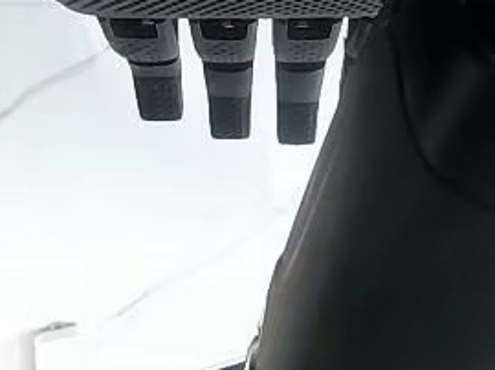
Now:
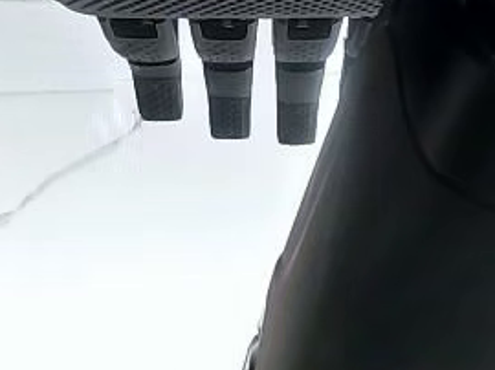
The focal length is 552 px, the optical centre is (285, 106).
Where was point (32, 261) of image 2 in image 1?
[12, 177]
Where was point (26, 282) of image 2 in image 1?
[7, 198]
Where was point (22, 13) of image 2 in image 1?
out of view
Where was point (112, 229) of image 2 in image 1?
[92, 148]
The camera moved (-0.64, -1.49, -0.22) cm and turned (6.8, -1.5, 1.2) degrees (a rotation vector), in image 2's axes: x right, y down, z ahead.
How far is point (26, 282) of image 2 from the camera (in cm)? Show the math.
In image 1: (7, 198)
Lens distortion: small
Without the rotation = (7, 198) rotated by (-6.8, 1.5, -1.2) degrees = (20, 271)
Parallax in y = 271 - 282 = -11 px
Pixels from centre = 271 - 106 = 165 px
Depth = (focal length * move down - pixels from centre * move ahead) / parallax = (552 * (-1.49) - 165 * (-0.22)) / (-11) = (-822.48 - (-36.3)) / (-11) = -786.18 / (-11) = 71.5 cm
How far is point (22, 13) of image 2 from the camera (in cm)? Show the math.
In image 1: out of view, so can't triangulate
Depth by eye ≈ 54.7 cm
